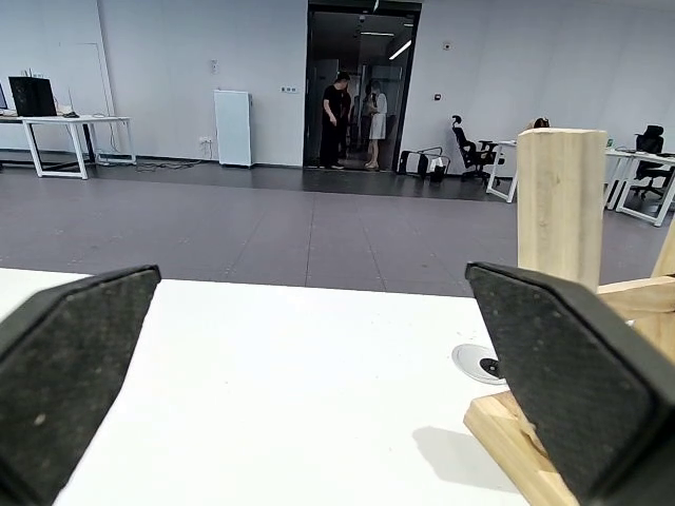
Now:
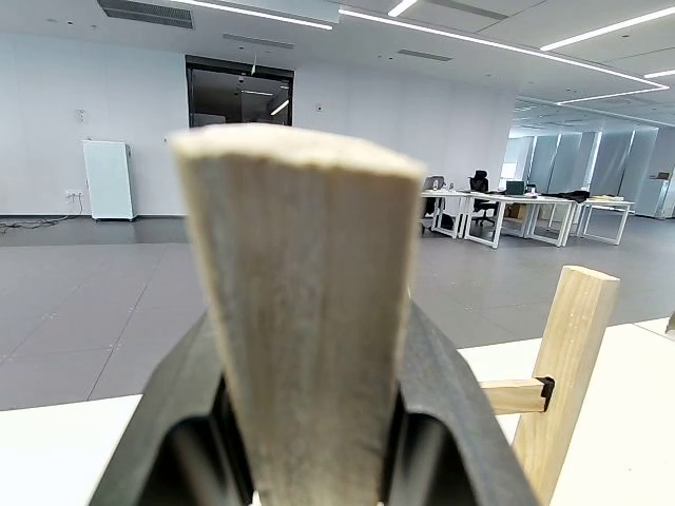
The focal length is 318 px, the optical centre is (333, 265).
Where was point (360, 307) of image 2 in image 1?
moved
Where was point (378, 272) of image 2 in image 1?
moved
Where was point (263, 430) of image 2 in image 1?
moved
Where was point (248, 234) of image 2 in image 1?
moved
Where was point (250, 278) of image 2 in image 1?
moved
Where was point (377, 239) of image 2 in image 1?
moved
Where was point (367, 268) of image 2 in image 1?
moved
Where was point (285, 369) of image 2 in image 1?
moved
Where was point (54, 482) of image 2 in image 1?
[169, 334]
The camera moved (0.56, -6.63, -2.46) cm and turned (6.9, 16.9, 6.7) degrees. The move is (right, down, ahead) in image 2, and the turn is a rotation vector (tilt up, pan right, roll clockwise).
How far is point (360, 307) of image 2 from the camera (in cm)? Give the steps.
Same point in image 1: it moved, so can't triangulate
Estimated depth ≈ 4.9 cm
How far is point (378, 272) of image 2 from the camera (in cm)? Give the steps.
Same point in image 1: it moved, so can't triangulate
Estimated depth ≈ 4.7 cm
